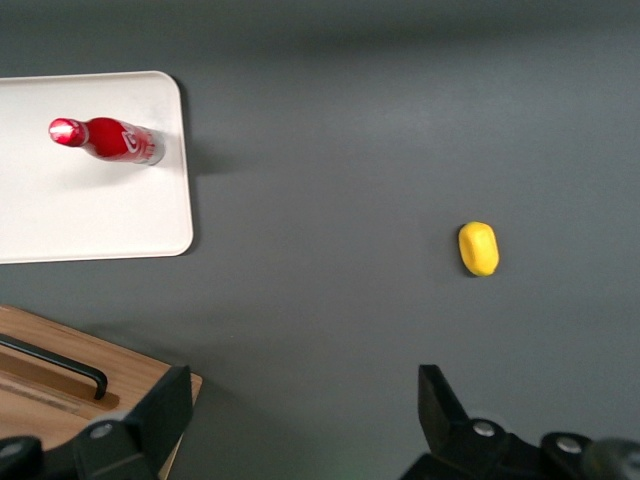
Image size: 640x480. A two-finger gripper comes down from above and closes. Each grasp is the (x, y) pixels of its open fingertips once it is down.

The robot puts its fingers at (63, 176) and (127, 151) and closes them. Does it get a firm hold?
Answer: No

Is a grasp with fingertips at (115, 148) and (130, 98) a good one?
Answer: No

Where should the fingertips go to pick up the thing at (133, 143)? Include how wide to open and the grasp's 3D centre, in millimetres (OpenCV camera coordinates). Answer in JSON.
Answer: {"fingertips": [[87, 159], [92, 113]], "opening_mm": 50, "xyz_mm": [-258, -114, 421]}

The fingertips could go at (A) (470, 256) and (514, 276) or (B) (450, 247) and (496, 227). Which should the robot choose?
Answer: B

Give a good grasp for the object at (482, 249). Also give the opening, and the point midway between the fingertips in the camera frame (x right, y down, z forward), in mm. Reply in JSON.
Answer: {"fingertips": [[447, 253], [504, 244]], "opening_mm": 86, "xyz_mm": [227, 12, 577]}

